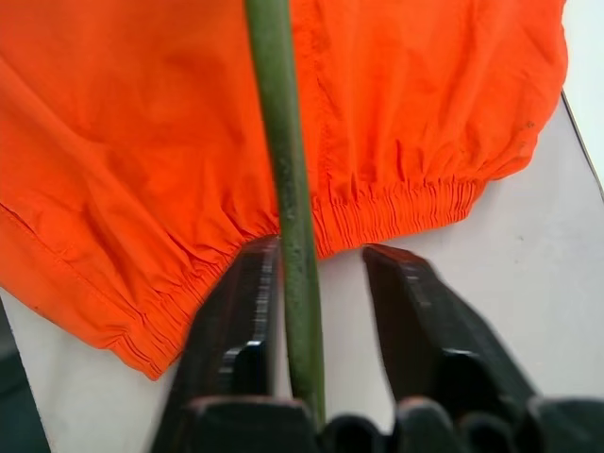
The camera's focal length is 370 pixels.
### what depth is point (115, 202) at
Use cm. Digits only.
16.5

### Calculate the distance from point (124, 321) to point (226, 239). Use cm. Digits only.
5.7

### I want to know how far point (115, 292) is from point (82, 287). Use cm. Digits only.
1.4

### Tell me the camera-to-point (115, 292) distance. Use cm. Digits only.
16.6

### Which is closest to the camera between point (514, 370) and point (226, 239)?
point (514, 370)

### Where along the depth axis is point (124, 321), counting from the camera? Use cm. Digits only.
16.4

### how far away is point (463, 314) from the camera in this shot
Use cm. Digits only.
6.6

